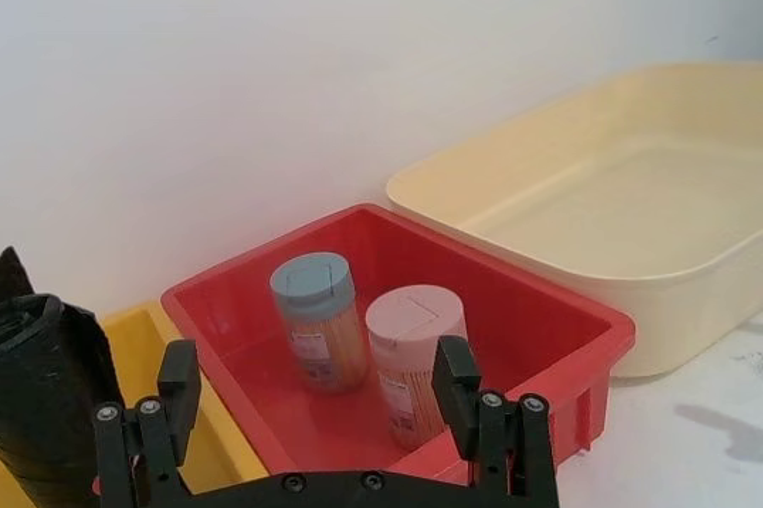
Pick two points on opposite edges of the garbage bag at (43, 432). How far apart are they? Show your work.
Real span ≈ 5.0 cm
Endpoints: (4, 462), (115, 378)
Span in the image = √((115 - 4)² + (462 - 378)²) = 139 px
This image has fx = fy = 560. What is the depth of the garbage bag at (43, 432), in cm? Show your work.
Depth = focal length · real span / span in the image = 560 · 5.0 / 139 = 20.1 cm
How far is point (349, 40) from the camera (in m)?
0.45
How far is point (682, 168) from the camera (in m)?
0.51
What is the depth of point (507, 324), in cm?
32.5
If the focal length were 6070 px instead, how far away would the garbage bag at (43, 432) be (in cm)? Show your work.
Depth = focal length · real span / span in the image = 6070 · 5.0 / 139 = 218.3 cm
